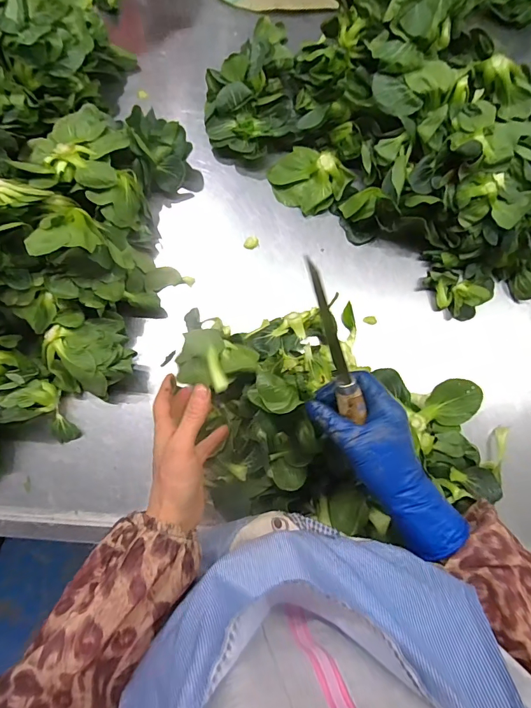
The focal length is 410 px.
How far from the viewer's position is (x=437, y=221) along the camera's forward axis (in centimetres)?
54.2

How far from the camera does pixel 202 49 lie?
2.056 feet

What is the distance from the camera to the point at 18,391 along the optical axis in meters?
0.469

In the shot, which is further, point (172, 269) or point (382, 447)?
point (172, 269)

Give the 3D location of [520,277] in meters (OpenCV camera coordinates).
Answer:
(0.334, -0.101, 0.532)

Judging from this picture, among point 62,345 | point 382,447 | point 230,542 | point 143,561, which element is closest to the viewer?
point 143,561

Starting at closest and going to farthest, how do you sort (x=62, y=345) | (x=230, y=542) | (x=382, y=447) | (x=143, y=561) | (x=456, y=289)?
(x=143, y=561)
(x=382, y=447)
(x=230, y=542)
(x=62, y=345)
(x=456, y=289)

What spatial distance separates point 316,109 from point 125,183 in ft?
0.919

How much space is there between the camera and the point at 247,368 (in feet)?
1.485

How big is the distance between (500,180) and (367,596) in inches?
19.45

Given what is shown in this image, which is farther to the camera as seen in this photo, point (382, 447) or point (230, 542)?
point (230, 542)

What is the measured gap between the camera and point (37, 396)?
1.560 ft

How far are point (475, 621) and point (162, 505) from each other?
0.727ft

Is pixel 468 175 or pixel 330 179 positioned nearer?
pixel 468 175

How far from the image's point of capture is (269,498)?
1.497 ft

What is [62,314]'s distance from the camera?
1.554ft

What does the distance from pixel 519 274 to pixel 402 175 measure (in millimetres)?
203

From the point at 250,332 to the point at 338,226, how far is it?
200mm

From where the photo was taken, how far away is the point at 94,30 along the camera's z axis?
1.928 feet

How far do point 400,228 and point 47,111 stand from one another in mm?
515

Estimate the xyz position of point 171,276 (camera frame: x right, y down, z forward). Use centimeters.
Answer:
(-12.6, -10.5, 54.5)

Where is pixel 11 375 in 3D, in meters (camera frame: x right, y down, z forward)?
(-0.292, 0.025, 0.467)

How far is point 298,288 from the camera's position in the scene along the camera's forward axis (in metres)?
0.545
